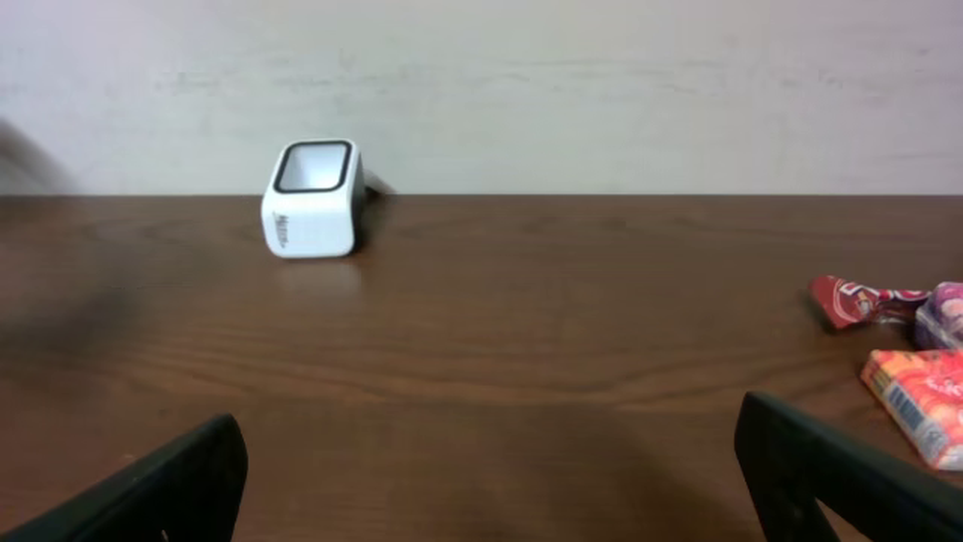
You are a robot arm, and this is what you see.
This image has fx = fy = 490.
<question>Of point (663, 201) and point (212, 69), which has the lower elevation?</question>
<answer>point (663, 201)</answer>
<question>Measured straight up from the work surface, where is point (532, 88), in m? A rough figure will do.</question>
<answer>0.13m</answer>
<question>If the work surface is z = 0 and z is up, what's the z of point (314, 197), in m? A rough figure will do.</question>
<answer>0.06m</answer>
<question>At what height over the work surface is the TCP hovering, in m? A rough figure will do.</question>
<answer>0.17m</answer>
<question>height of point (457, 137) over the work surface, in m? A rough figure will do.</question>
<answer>0.07m</answer>
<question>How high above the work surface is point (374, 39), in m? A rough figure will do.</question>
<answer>0.18m</answer>
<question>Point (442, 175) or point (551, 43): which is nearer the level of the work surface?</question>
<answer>point (442, 175)</answer>
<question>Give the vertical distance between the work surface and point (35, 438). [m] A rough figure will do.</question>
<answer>0.00m</answer>
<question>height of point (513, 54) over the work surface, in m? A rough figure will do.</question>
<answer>0.16m</answer>
